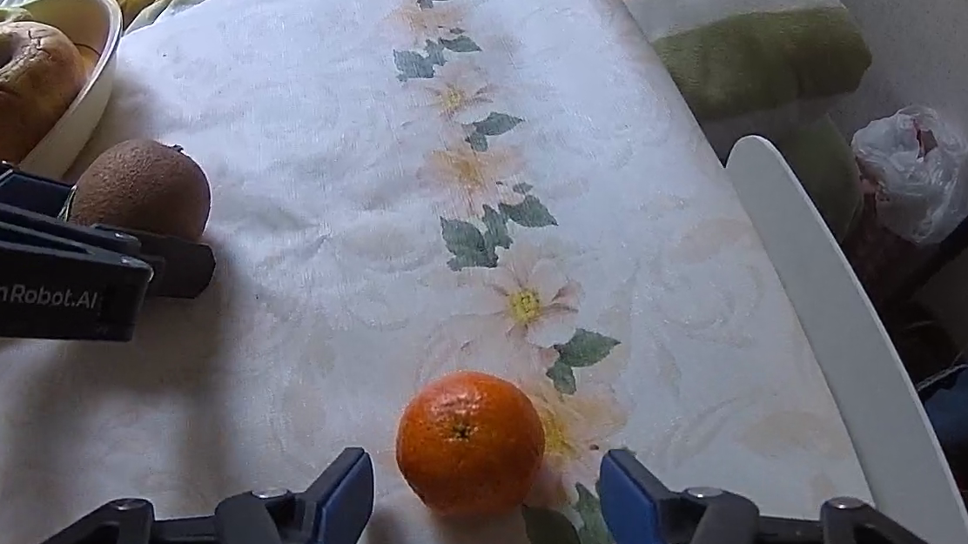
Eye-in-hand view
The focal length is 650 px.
Swinging the camera left or right would put the crumpled plastic bag @ column 909, row 165 farther from the centre of view. Which is it? left
If you swept your gaze across the photo from one side edge to the other, which edge, right or left, should you start from to reach the crumpled plastic bag @ column 909, row 165 as late as possible? left
